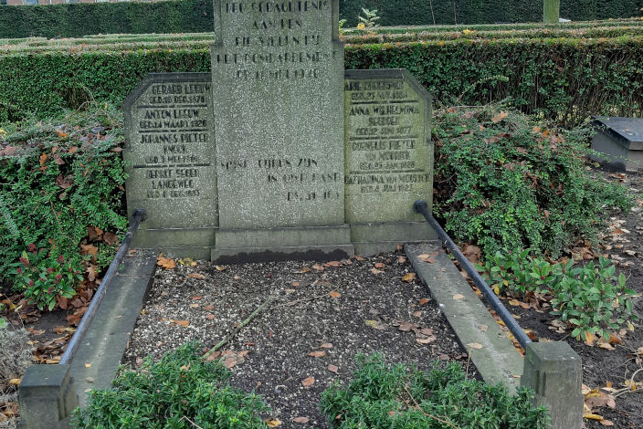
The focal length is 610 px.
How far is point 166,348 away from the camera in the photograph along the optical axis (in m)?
3.86

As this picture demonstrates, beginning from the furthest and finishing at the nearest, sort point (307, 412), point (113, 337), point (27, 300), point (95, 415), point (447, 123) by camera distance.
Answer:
1. point (447, 123)
2. point (27, 300)
3. point (113, 337)
4. point (307, 412)
5. point (95, 415)

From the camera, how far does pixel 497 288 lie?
15.4 ft

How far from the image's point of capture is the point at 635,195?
712 centimetres

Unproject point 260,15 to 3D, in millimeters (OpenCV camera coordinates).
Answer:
(-481, -1576, 4776)

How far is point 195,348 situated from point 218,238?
250 cm

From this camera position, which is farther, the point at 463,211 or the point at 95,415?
the point at 463,211

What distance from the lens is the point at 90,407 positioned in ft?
7.48

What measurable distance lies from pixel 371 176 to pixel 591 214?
6.63 feet

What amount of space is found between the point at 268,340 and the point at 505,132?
10.1 feet

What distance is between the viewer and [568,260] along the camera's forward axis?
4.76 metres

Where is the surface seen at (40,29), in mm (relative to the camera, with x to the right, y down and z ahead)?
(-14382, -9483, 30183)

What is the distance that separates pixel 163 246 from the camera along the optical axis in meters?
5.17

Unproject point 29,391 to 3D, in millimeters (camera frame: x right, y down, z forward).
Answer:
(-1255, 761, 2553)

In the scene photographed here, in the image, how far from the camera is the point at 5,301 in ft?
15.2

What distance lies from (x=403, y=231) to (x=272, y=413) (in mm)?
2512

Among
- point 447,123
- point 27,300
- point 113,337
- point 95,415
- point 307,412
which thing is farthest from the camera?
point 447,123

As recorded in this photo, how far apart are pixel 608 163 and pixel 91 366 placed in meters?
7.44

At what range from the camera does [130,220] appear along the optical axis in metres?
5.06

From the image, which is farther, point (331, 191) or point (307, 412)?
point (331, 191)

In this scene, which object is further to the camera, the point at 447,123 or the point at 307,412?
the point at 447,123

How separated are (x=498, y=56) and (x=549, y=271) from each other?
5.33 m

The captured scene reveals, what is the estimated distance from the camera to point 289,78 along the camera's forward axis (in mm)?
4901
